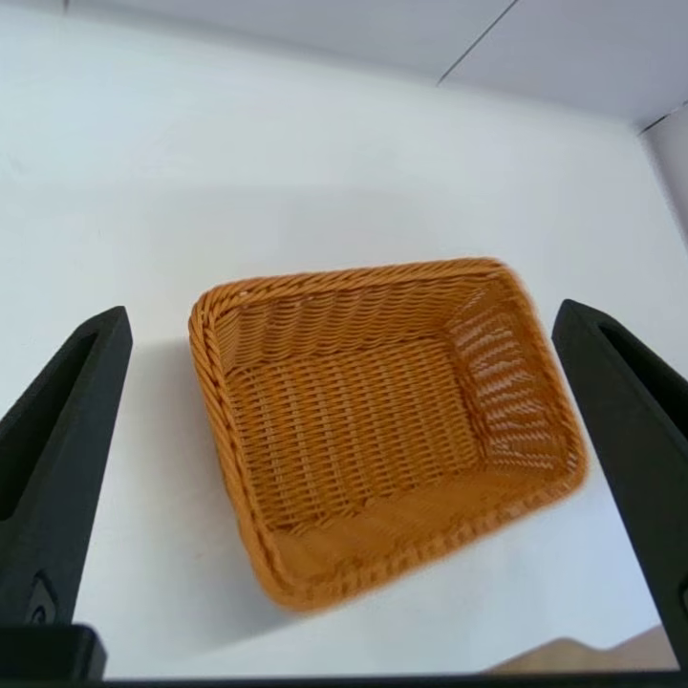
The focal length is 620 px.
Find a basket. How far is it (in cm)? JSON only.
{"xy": [396, 431], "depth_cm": 50.5}
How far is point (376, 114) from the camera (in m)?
0.660
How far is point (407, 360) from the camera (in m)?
0.535
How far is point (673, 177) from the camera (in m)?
0.866
